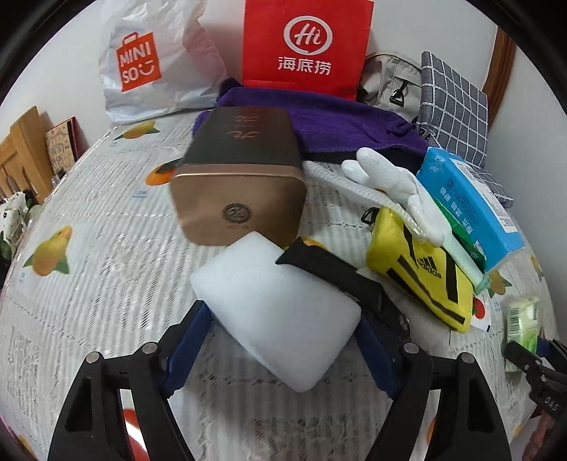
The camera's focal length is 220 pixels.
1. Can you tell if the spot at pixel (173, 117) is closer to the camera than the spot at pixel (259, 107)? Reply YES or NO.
NO.
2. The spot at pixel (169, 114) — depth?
Around 0.302 meters.
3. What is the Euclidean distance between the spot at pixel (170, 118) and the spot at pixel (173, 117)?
Around 0.006 meters.
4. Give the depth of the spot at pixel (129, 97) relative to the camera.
Around 0.241 meters.
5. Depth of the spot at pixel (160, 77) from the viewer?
Around 0.224 meters.
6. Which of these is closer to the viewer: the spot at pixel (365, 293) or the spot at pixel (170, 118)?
The spot at pixel (365, 293).
